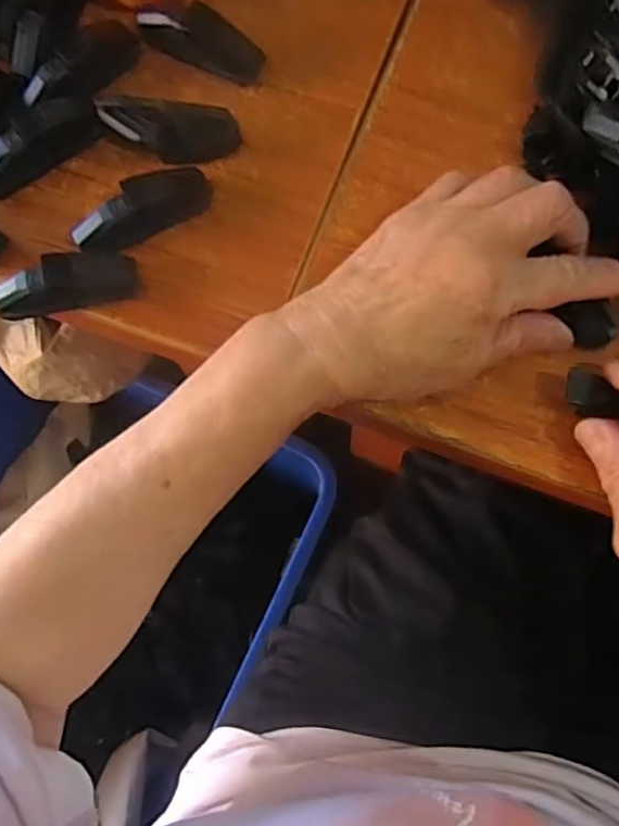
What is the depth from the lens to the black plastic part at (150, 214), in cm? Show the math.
Edges: (72, 242), (206, 177)
True size across the view ≈ 7.7 cm
Size in the image = sqrt((206 - 72)^2 + (242 - 177)^2) = 149 px
Focal length ≈ 690 px
Depth = focal length * true size / size in the image = 690 * 7.7 / 149 = 35.7 cm
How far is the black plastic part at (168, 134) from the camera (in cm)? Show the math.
Edges: (101, 123), (242, 139)
True size across the view ≈ 7.5 cm
Size in the image = sqrt((242 - 101)^2 + (139 - 123)^2) = 142 px
Depth = focal length * true size / size in the image = 690 * 7.5 / 142 = 36.4 cm
